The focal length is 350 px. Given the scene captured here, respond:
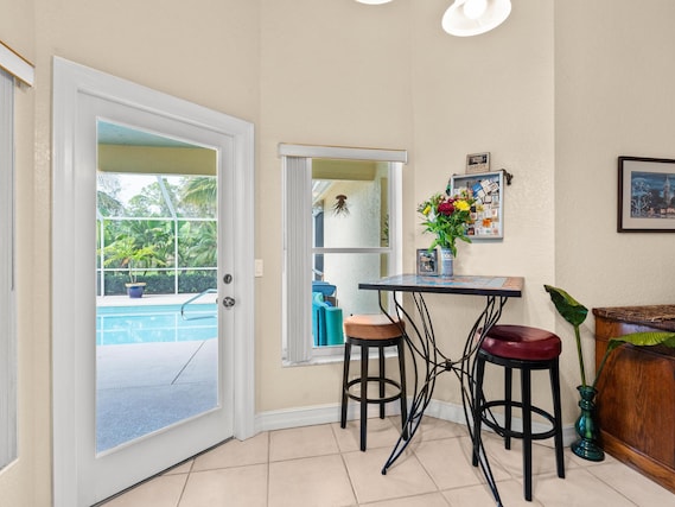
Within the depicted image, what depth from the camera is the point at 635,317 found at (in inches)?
80.6

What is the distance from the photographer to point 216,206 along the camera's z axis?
2347 millimetres

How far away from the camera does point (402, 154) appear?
9.07 feet

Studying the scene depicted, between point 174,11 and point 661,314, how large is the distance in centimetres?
339

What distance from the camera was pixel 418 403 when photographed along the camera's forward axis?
7.07 ft

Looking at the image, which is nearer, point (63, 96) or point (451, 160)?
point (63, 96)

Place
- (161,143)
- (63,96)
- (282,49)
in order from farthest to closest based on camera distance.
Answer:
(282,49)
(161,143)
(63,96)

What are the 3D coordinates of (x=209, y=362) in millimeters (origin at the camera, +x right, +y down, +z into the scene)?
(-847, 722, 2335)

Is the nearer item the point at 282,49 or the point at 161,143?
the point at 161,143

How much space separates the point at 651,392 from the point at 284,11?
340 centimetres

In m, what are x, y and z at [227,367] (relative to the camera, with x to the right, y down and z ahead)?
(-0.75, 0.77, 2.40)

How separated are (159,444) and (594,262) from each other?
9.70 ft

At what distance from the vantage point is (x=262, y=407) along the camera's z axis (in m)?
2.59

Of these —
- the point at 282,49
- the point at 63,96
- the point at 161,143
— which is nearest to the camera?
the point at 63,96

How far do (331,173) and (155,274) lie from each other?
1465 millimetres

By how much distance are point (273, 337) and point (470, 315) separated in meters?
1.47

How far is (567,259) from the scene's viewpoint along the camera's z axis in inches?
90.0

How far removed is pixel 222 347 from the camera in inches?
93.5

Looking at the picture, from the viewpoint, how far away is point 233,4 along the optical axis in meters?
2.38

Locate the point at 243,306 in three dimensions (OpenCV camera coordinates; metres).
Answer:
(-0.64, 0.36, 2.41)

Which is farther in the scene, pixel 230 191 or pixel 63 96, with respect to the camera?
pixel 230 191

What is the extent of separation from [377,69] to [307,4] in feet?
2.28

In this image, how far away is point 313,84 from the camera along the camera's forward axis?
2654 millimetres
